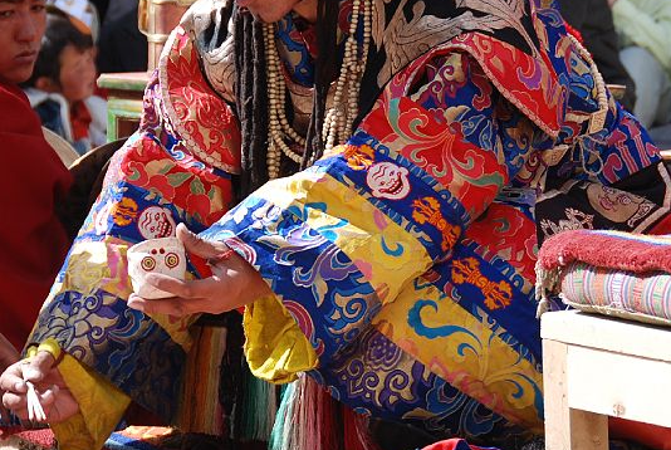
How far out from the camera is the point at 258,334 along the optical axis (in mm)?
6616

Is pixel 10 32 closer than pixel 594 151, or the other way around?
pixel 594 151

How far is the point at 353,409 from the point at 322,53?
76cm

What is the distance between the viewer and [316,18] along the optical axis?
7.14 m

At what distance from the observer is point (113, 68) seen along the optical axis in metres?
13.9

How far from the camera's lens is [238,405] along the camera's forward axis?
7.23 metres

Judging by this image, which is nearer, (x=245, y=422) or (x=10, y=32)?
(x=245, y=422)

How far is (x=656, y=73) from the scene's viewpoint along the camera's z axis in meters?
13.7

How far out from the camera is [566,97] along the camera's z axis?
23.3ft

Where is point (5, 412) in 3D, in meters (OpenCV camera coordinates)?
(-0.62, 0.35, 7.09)

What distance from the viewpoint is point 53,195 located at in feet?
28.9

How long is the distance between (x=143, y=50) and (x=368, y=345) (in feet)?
24.1

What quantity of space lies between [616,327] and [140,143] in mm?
1756

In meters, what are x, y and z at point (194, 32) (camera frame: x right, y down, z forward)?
(-0.28, -0.39, 7.59)

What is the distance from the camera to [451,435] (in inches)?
262

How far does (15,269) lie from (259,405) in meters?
1.64

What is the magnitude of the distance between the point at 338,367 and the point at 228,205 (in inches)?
37.3

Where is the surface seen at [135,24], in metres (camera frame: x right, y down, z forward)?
(-0.74, -0.74, 13.98)

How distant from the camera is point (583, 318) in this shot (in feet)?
19.9

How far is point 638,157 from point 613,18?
6.51 meters
